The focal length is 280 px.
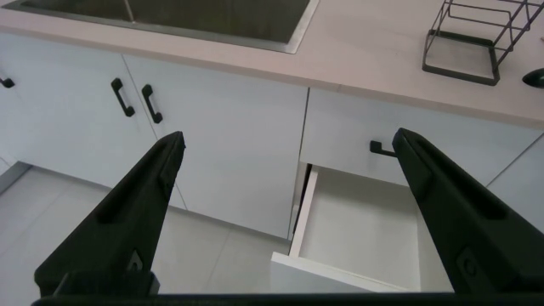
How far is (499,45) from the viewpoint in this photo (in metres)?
0.556

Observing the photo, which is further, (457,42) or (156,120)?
(156,120)

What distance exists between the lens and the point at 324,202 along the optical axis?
0.764m

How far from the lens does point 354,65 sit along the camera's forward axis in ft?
1.596

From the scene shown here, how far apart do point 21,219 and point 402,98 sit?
1.436m

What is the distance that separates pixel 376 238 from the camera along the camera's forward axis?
706 mm

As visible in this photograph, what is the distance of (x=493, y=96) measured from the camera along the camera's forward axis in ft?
1.419

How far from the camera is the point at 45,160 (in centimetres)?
105.3

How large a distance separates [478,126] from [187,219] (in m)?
0.981

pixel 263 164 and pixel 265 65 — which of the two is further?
pixel 263 164

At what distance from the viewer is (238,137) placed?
63.3 cm

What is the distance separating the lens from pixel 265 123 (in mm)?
578

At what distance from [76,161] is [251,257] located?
717mm

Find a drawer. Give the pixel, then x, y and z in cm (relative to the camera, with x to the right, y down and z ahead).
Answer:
(357, 229), at (22.8, 19.3, 71.9)

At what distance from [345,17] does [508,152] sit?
431 millimetres

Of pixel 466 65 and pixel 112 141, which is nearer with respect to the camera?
pixel 466 65

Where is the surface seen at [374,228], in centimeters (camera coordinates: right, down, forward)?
(27.5, 19.0, 72.3)

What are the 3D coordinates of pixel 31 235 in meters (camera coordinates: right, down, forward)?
(-0.936, 0.314, 1.068)
